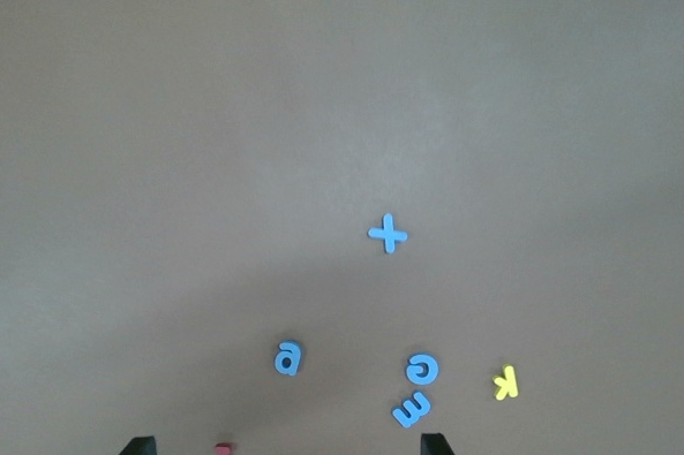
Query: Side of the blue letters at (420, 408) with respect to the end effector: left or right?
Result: right
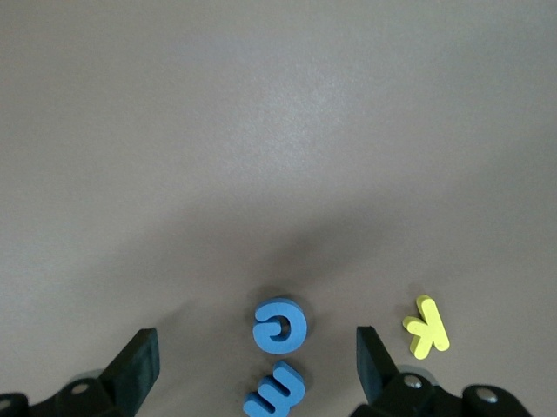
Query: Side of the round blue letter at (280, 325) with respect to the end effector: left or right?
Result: right
